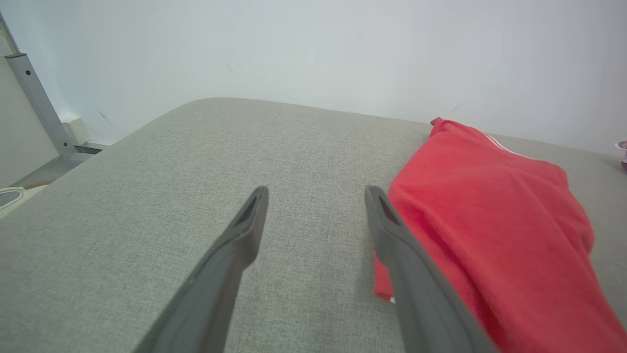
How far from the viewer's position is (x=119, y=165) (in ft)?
0.89

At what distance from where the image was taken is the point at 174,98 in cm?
66.7

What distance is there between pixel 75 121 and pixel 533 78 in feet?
4.26

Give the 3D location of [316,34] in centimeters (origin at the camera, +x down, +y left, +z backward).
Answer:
(-35.7, -0.2, -54.6)

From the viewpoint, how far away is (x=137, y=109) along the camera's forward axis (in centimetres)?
69.9

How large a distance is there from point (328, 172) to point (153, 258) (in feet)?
0.61

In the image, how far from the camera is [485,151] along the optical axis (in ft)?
0.89

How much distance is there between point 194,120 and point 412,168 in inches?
13.25

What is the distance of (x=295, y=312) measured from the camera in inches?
6.57

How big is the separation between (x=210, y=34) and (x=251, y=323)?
65.8 cm

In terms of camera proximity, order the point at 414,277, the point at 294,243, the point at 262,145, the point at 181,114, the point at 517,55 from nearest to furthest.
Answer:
1. the point at 414,277
2. the point at 294,243
3. the point at 262,145
4. the point at 181,114
5. the point at 517,55

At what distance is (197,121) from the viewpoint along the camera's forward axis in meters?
0.37

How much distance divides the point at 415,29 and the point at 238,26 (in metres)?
0.41

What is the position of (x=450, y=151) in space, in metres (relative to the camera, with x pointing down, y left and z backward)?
(-0.040, -0.155, -0.267)

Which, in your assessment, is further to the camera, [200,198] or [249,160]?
[249,160]

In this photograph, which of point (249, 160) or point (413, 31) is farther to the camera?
point (413, 31)

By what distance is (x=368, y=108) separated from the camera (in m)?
0.62

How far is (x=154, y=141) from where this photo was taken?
0.32 m

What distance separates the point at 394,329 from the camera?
0.520 feet

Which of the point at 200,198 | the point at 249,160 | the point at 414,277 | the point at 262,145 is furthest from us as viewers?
the point at 262,145

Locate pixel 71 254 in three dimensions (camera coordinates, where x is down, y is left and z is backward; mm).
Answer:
(56, 202, -183)

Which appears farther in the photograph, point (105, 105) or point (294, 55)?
point (105, 105)

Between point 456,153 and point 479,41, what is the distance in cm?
44.0
